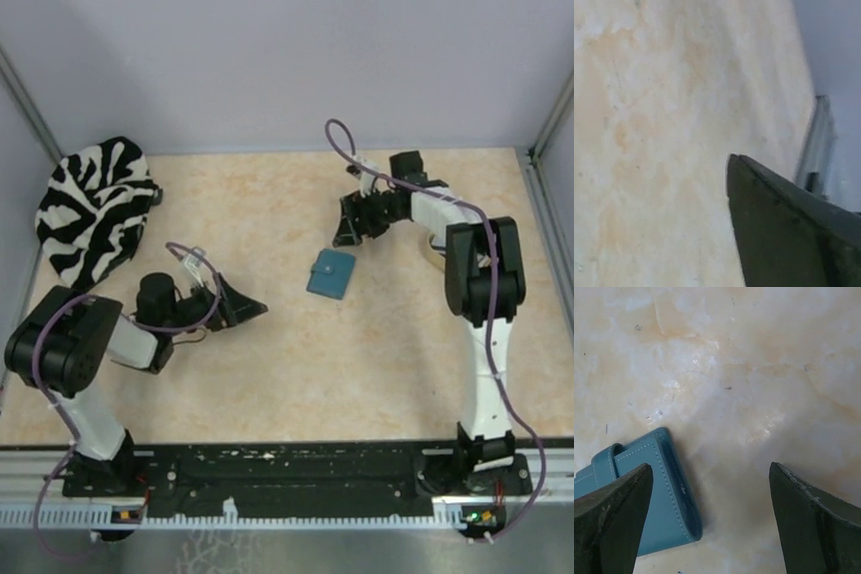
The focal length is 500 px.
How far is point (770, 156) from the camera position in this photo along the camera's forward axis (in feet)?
1.663

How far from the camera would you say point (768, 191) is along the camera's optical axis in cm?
11.9

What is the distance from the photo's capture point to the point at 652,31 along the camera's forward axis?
0.302m

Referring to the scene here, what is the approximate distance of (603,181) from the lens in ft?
0.770

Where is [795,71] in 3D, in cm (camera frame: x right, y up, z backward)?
(9.5, 9.3, -67.1)

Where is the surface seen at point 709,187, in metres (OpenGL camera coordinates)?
(-0.007, -0.030, -0.358)

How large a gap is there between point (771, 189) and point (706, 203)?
23.3 cm

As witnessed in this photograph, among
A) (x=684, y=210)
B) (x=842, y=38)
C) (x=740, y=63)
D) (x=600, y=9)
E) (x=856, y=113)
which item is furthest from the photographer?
(x=856, y=113)

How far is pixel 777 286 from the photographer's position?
0.114 metres

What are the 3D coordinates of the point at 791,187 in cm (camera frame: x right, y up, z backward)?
(1.6, -1.0, -12.3)

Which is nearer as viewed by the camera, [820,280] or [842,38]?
[820,280]

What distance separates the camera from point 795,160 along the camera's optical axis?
606 millimetres

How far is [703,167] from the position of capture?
353mm

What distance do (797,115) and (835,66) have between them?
0.218 meters

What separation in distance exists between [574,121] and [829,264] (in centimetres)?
15.3

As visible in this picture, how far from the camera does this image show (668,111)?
0.310 m

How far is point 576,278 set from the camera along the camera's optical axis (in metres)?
0.209

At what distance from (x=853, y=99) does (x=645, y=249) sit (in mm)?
643

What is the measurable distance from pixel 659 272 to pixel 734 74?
0.212m

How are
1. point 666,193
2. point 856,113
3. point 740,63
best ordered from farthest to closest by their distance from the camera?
point 856,113
point 740,63
point 666,193

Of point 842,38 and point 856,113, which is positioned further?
point 856,113

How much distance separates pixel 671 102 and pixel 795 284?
22.3cm
